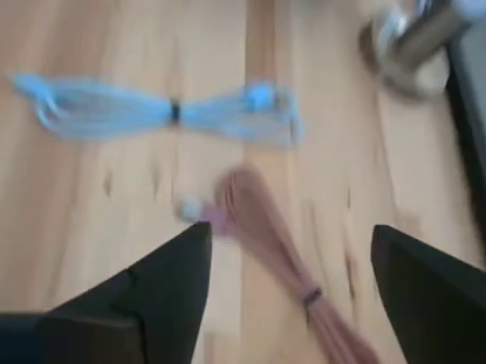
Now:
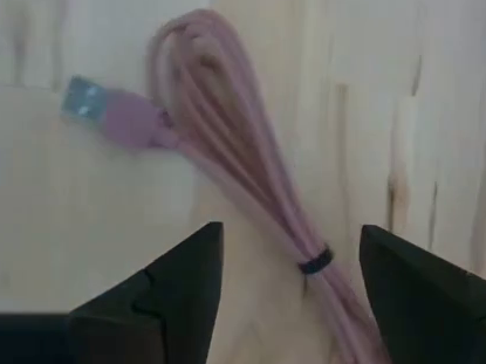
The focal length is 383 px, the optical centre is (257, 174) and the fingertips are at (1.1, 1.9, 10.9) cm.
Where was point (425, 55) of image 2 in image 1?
[351, 187]
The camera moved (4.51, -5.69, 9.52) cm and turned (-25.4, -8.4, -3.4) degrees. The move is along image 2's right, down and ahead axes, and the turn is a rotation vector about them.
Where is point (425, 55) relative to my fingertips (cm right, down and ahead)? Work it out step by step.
Match in image 1: (351, 187)
Lens distortion: small
Corrected for the turn = (351, 187) rotated by (25.4, 8.4, 3.4) degrees = (430, 12)
Shift in y = 12 − 55 = -43 px
Pixels from centre = 12 − 174 = -162 px
Depth = (focal length × move down − pixels from centre × move ahead) ÷ shift = (383 × (-5.69) − (-162) × 9.52) ÷ (-43) = (-2179.27 − (-1542.24)) ÷ (-43) = -637.03 ÷ (-43) = 14.8 cm
Right of the camera = (x − centre x) × depth ÷ focal length = (425 − 257) × 14.8 ÷ 383 = 6.5 cm
Down from the camera = (y − centre y) × depth ÷ focal length = (55 − 174) × 14.8 ÷ 383 = -4.6 cm
From the fingertips = (right, down, depth) − fingertips = (6.5, -4.6, 14.8) − (1.1, 1.9, 10.9) = (5.4, -6.5, 3.9) cm
Would the fingertips close on that exact spot? no
